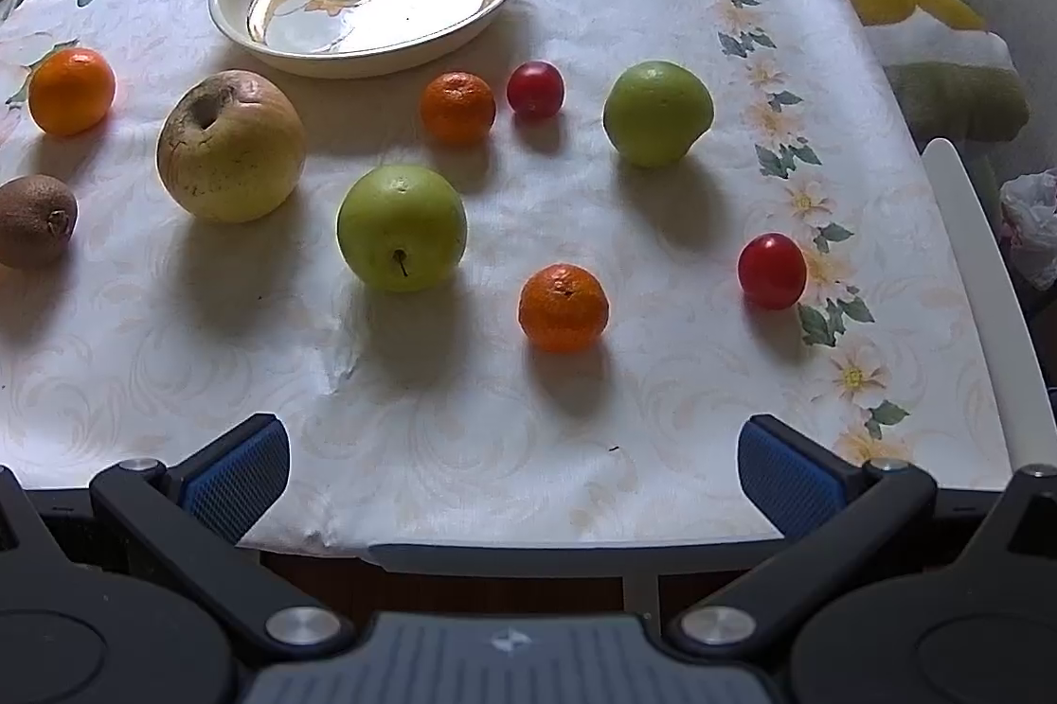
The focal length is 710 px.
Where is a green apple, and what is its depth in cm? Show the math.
Pixel: (401, 225)
Edge pixels: (336, 228), (466, 228)
Size in pixels = 466 - 336 = 130 px
Actual size ≈ 5.3 cm
Depth = focal length · actual size / size in pixels = 710 · 5.3 / 130 = 28.9 cm
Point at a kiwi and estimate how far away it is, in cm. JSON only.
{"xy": [26, 221], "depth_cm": 28.5}
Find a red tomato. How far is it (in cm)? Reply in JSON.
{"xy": [774, 272], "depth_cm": 28.3}
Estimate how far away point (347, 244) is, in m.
0.284
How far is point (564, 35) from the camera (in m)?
0.409
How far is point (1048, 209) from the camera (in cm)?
66.1
